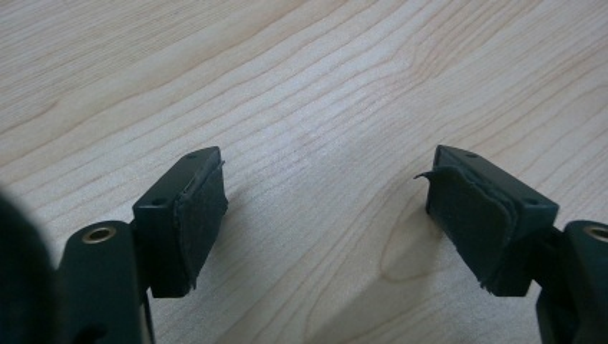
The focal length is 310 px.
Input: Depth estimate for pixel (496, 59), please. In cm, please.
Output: ~13.5 centimeters
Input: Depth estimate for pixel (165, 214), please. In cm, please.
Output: ~6.4 centimeters
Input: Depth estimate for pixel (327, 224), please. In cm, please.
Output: ~10.3 centimeters
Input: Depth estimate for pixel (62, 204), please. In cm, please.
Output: ~10.9 centimeters
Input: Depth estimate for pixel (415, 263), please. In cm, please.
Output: ~9.7 centimeters
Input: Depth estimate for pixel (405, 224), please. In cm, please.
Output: ~10.3 centimeters
